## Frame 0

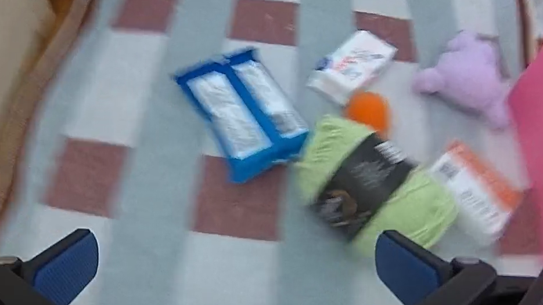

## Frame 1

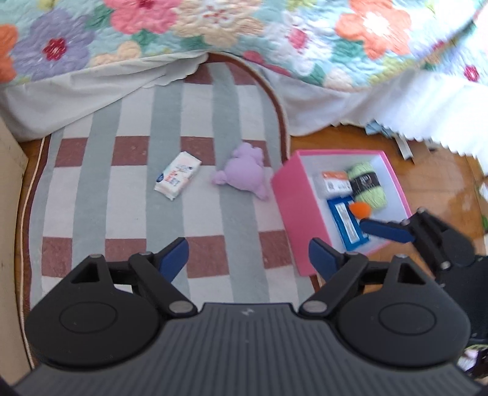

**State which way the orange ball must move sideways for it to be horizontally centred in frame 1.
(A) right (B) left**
B

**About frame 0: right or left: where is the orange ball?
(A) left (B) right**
B

